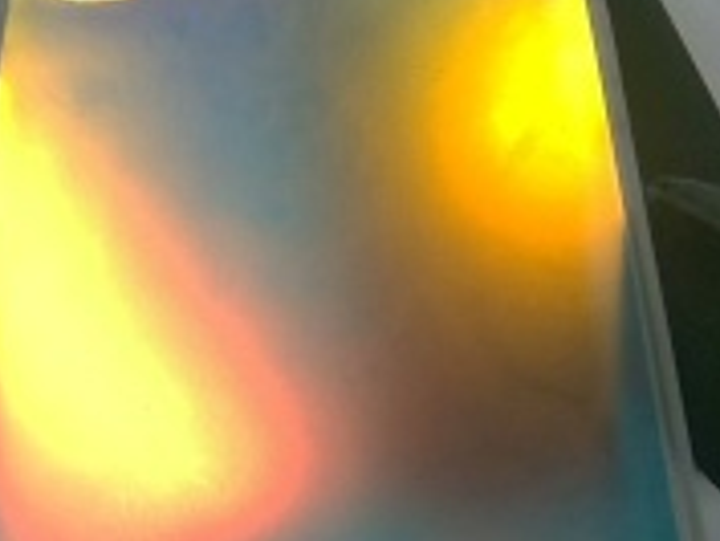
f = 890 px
How far from the point at (10,449) is the iridescent phone case at (307,294) (millimeters)? Number only.
30

What depth would a depth sensor at the camera report for the iridescent phone case at (307,294) (millimeters)? Number only.
81

What distance separates the point at (254,331) from the camera (millimeters)? Number only.
79

